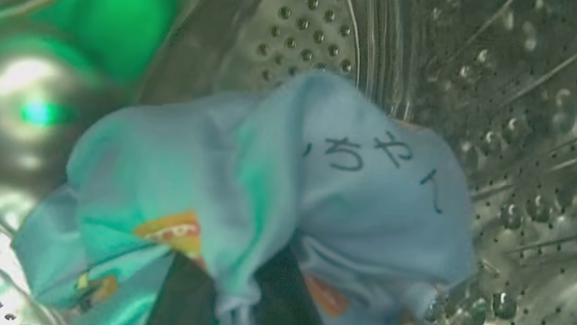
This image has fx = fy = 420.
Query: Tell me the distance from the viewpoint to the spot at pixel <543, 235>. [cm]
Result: 23.0 cm
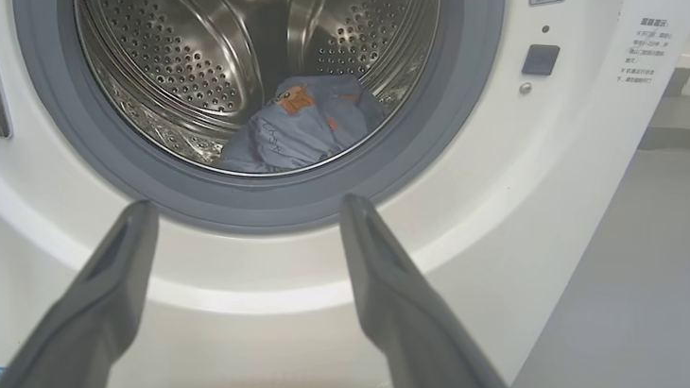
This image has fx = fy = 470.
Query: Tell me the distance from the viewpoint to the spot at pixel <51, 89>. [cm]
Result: 28.0 cm
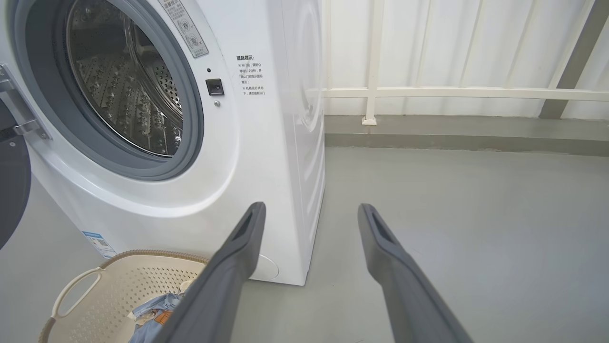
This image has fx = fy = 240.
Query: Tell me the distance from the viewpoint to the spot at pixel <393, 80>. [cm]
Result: 97.4 cm
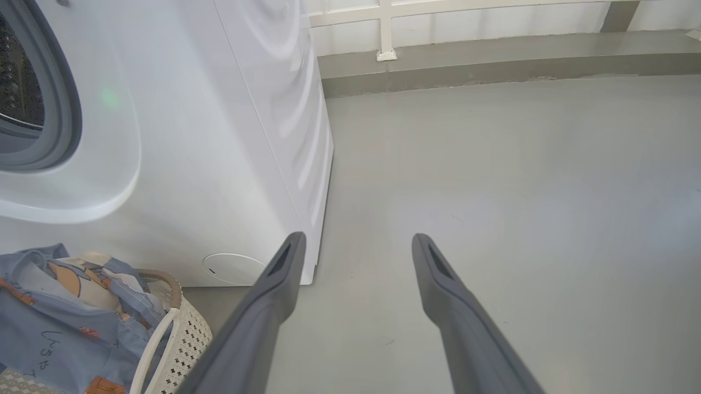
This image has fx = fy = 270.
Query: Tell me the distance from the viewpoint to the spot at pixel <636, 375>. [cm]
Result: 30.5 cm
